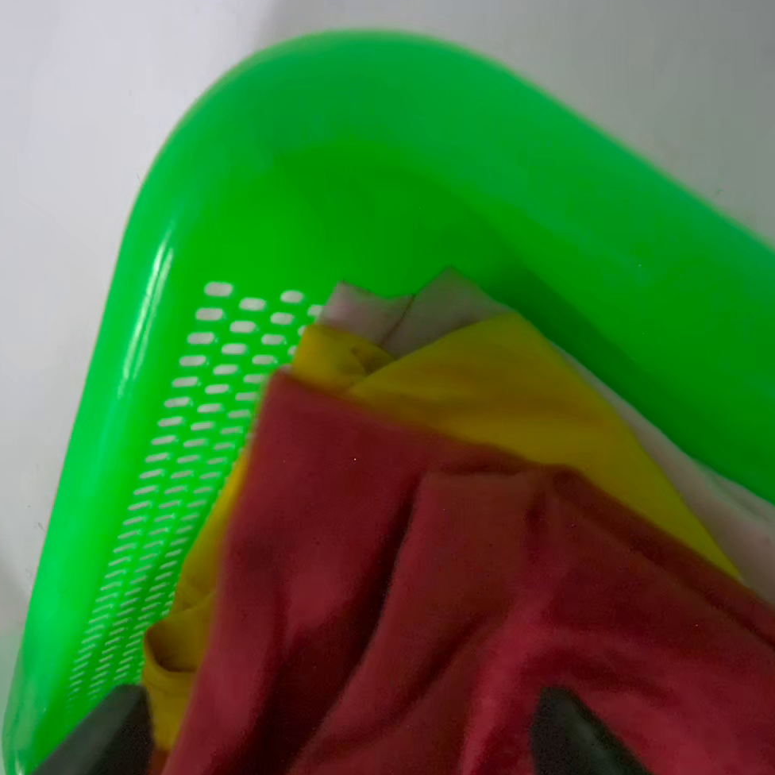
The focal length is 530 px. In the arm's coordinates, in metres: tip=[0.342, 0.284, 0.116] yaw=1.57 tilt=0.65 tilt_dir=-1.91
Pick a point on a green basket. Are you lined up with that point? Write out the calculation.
Green basket: pixel (348, 130)
Where the gripper would land, going straight down: (516, 505)
Offset right in the image ≈ -0.015 m
Offset up in the image ≈ 0.095 m
Image right, in the arm's axes = (cos(yaw), sin(yaw)) = (cos(1.57), sin(1.57)) = (0.001, 1.000)
Image up, in the arm's axes = (-sin(yaw), cos(yaw)) = (-1.000, 0.001)
Move = offset right × image right + offset up × image up = -0.015 × (0.001, 1.000) + 0.095 × (-1.000, 0.001) = (-0.095, -0.015) m
New position = tip + move = (0.342, 0.284) + (-0.095, -0.015) = (0.247, 0.269) m
Distance to move = √((-0.095)² + (-0.015)²) = 0.096 m
Lined up (within 0.02 m)? 0.096 ≥ 0.02, so no
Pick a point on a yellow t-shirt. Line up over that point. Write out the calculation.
Yellow t-shirt: pixel (485, 385)
Where the gripper would land, going straight down: (516, 505)
Offset right in the image ≈ -0.002 m
Offset up in the image ≈ 0.044 m
Image right, in the arm's axes = (cos(yaw), sin(yaw)) = (cos(1.57), sin(1.57)) = (0.001, 1.000)
Image up, in the arm's axes = (-sin(yaw), cos(yaw)) = (-1.000, 0.001)
Move = offset right × image right + offset up × image up = -0.002 × (0.001, 1.000) + 0.044 × (-1.000, 0.001) = (-0.044, -0.002) m
New position = tip + move = (0.342, 0.284) + (-0.044, -0.002) = (0.298, 0.282) m
Distance to move = √((-0.044)² + (-0.002)²) = 0.044 m
Already lined up (within 0.02 m)? 0.044 ≥ 0.02, so no
